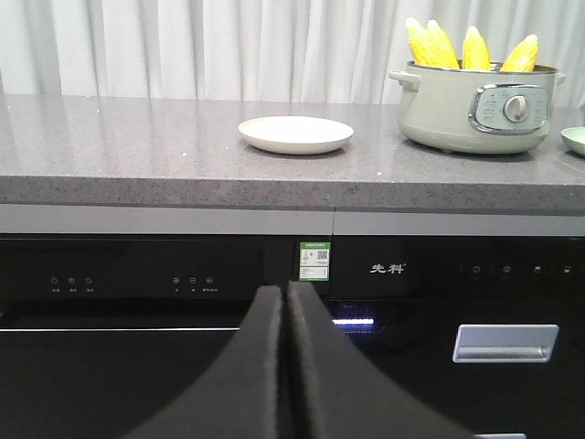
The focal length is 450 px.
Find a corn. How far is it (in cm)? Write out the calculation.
Position in the image: (476, 54)
Opposite edges: (464, 47), (486, 48)
Span in the image = sqrt((486 - 464)^2 + (48 - 47)^2) = 22 px
Actual span: about 3.9 cm
Depth = focal length * actual span / span in the image = 450 * 3.9 / 22 = 79.8 cm
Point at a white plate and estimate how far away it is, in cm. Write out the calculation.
Position in the image: (324, 132)
Opposite edges: (242, 135), (351, 135)
Span in the image = 351 - 242 = 109 px
Actual span: about 18.1 cm
Depth = focal length * actual span / span in the image = 450 * 18.1 / 109 = 74.7 cm
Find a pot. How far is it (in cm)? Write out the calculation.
Position in the image: (494, 112)
Opposite edges: (475, 153), (476, 70)
Span in the image = sqrt((476 - 475)^2 + (153 - 70)^2) = 83 px
Actual span: about 12.5 cm
Depth = focal length * actual span / span in the image = 450 * 12.5 / 83 = 67.8 cm
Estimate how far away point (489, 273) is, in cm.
69.1
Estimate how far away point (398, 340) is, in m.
0.73
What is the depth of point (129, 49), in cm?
115.0
